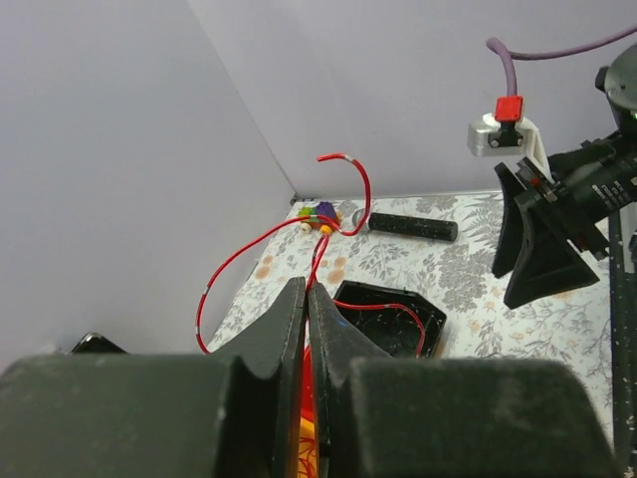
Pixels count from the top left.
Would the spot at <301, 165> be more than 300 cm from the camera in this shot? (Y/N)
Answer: N
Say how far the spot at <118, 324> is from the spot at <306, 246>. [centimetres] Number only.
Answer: 43.5
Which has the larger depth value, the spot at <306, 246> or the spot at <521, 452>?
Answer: spot at <306, 246>
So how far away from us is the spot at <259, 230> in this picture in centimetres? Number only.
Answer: 101.1
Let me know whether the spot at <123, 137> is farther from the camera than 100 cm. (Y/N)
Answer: N
